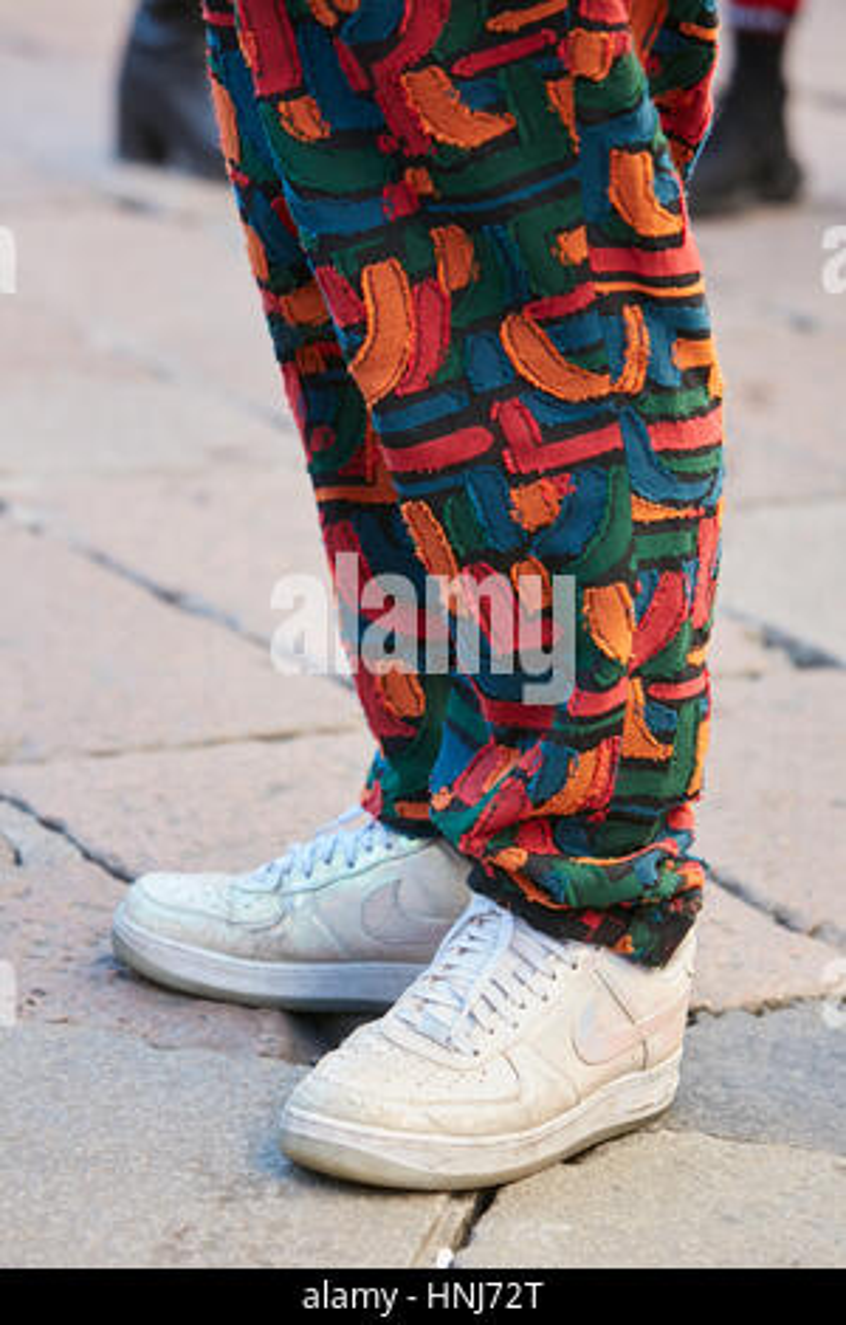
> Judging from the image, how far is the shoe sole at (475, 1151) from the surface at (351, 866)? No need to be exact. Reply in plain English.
approx 0.3 metres
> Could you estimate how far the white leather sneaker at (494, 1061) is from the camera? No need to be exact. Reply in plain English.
It's roughly 2.1 metres from the lens.
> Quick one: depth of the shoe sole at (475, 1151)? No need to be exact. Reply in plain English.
2.1 metres from the camera.
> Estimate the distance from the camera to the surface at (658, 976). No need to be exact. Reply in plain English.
2.1 metres or so.
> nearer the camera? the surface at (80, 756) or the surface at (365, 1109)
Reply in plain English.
I'd say the surface at (365, 1109).
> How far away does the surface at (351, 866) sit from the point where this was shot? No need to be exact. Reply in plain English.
Somewhere near 2.3 metres.
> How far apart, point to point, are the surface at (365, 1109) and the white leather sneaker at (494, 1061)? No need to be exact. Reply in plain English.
About 0.1 metres.
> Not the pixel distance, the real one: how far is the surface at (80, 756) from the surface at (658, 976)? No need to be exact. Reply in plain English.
0.7 metres or so.
